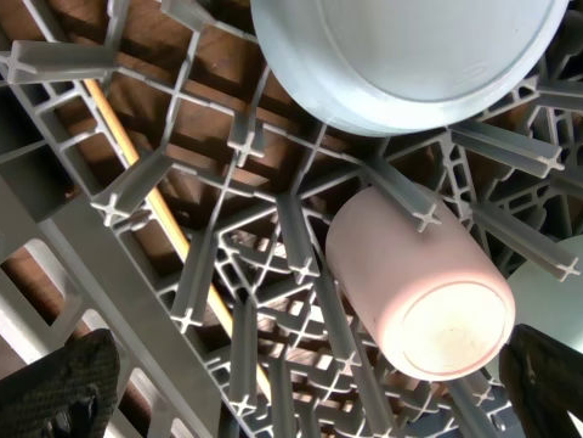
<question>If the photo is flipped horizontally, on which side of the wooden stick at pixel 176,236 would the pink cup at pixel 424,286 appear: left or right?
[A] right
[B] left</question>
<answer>[B]</answer>
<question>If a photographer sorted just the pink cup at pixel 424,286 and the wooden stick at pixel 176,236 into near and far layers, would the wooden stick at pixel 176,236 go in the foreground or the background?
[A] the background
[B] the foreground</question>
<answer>[A]</answer>
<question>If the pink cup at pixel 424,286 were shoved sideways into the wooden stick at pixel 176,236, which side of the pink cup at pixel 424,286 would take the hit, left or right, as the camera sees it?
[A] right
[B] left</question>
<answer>[B]</answer>
